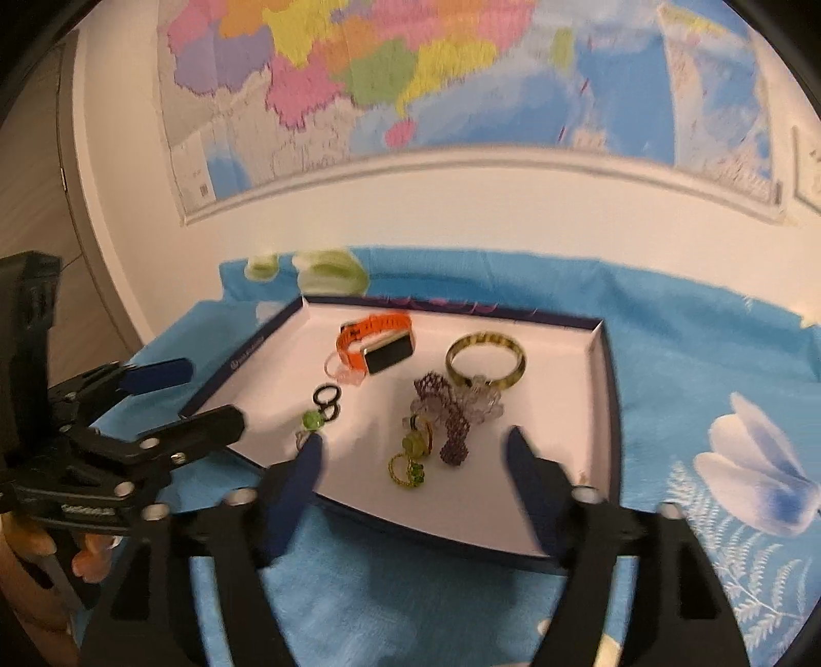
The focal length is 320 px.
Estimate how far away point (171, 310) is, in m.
0.750
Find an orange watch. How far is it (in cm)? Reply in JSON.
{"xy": [389, 350], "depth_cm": 24.4}
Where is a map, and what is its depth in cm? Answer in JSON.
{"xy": [292, 107], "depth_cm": 27.6}
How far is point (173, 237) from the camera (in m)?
0.531
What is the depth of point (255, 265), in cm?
44.2
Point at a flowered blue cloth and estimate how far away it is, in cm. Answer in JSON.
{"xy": [673, 327], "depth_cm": 23.5}
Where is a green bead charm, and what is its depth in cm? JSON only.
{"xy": [312, 420], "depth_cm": 21.0}
